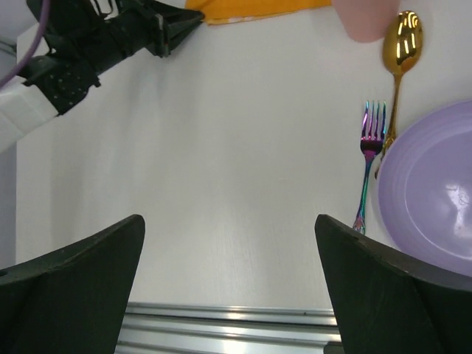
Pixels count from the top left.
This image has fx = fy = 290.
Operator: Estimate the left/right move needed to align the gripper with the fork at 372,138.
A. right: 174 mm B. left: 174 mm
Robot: A
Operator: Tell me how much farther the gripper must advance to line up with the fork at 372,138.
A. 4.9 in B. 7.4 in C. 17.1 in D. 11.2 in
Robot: B
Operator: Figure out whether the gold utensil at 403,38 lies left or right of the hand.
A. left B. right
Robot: B
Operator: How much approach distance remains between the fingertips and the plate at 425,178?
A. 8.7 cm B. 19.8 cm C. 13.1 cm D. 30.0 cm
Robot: C
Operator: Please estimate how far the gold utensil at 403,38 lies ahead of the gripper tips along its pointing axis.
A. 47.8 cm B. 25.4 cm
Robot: B
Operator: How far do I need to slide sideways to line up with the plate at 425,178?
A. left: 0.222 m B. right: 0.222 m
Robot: B
